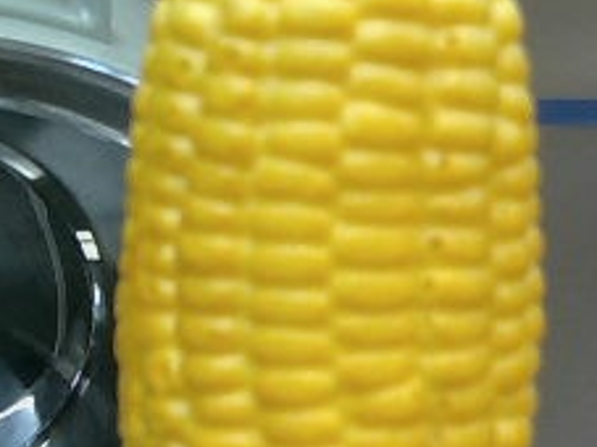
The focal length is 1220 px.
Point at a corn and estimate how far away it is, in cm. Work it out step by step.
Position in the image: (327, 327)
Edge pixels: (132, 152), (535, 152)
Size in pixels = 535 - 132 = 403 px
Actual size ~ 3.9 cm
Distance = focal length * actual size / size in pixels = 1220 * 3.9 / 403 = 11.8 cm
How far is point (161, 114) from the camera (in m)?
0.116
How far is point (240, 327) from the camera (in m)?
0.112
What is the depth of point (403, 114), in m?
0.108
